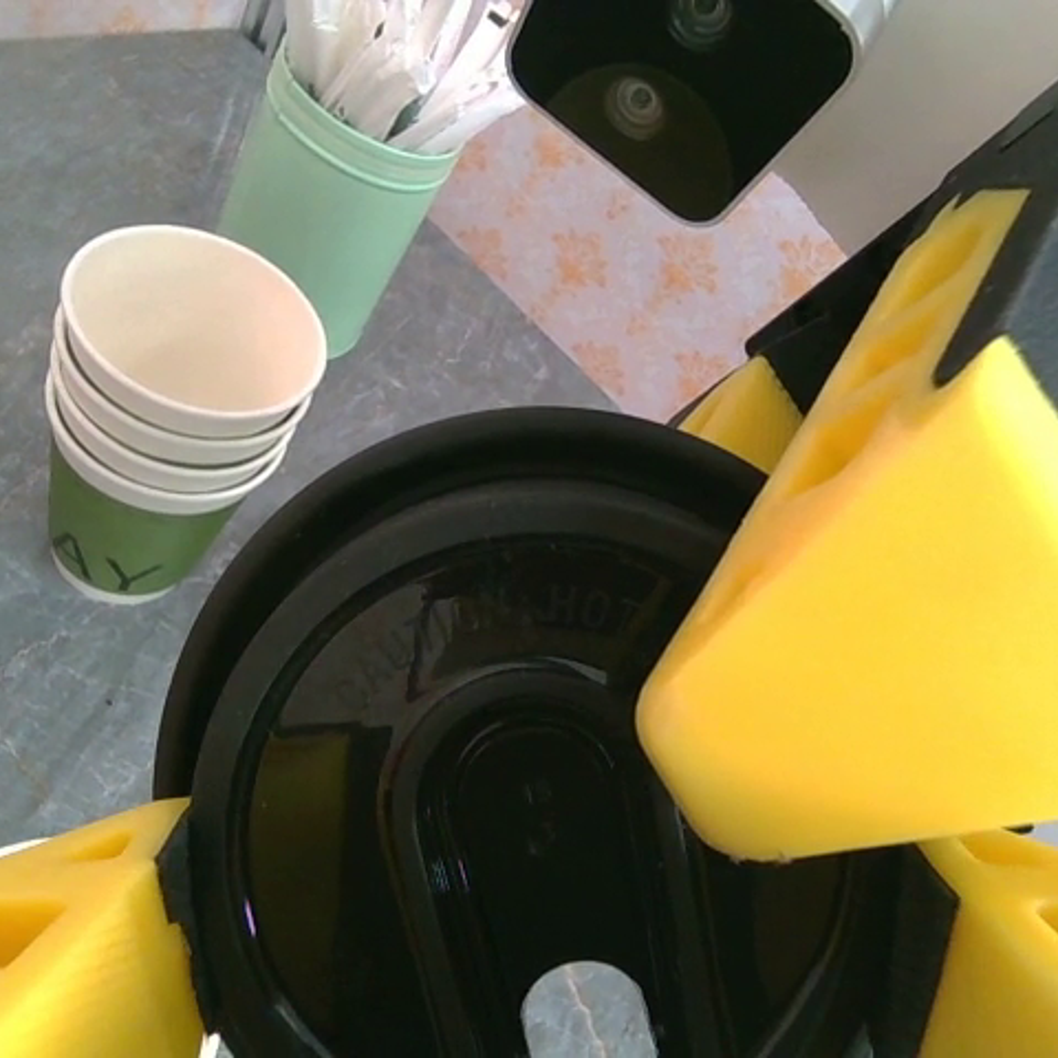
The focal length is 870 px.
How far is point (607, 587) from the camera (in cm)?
8.5
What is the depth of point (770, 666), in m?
0.06
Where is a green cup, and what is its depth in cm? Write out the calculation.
Pixel: (329, 199)
Edges: (239, 165), (403, 255)
Span in the image = √((403 - 239)² + (255 - 165)²) = 187 px
Actual span ≈ 9.8 cm
Depth = focal length · actual span / span in the image = 870 · 9.8 / 187 = 45.6 cm
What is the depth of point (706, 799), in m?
0.07
